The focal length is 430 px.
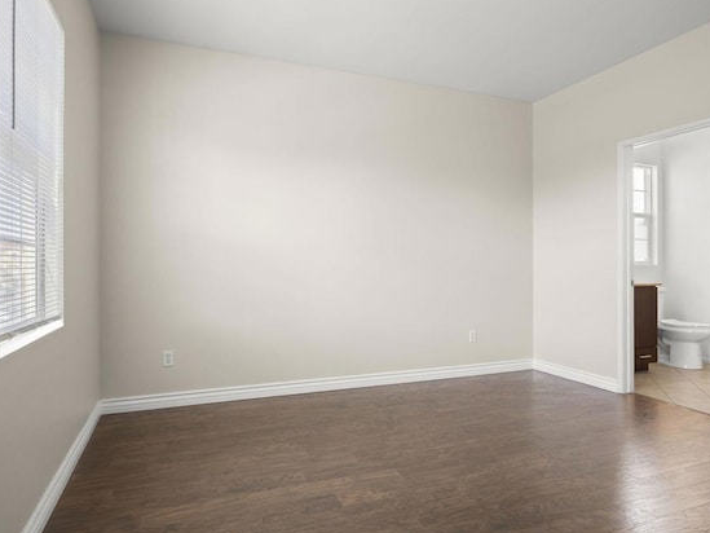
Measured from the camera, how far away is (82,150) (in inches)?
103

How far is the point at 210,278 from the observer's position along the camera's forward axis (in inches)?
137

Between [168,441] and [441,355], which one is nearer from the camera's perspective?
[168,441]

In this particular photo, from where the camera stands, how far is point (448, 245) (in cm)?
435

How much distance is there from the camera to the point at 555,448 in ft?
8.75

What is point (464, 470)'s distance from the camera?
237cm

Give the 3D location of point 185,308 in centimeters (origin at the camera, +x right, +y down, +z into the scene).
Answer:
(-134, 33, 340)

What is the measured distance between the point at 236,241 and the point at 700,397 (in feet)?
13.4

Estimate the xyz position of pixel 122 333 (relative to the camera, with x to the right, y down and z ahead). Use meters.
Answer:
(-1.76, 0.50, 3.24)

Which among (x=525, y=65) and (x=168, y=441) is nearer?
(x=168, y=441)

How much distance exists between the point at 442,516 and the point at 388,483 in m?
0.37

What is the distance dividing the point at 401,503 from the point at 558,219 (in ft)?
11.3

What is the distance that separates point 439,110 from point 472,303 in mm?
1961

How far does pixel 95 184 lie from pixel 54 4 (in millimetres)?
1206

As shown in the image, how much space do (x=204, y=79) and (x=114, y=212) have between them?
1276 millimetres

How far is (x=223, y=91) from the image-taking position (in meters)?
3.52

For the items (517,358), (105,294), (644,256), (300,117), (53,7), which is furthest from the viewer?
(644,256)

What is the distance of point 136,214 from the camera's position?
327 cm

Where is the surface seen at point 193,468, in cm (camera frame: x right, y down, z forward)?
(-89, 111, 235)

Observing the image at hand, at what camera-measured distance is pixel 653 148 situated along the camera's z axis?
556 centimetres

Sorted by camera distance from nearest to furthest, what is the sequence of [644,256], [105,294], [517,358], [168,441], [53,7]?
1. [53,7]
2. [168,441]
3. [105,294]
4. [517,358]
5. [644,256]

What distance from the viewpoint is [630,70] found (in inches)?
147

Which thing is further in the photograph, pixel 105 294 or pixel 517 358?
pixel 517 358
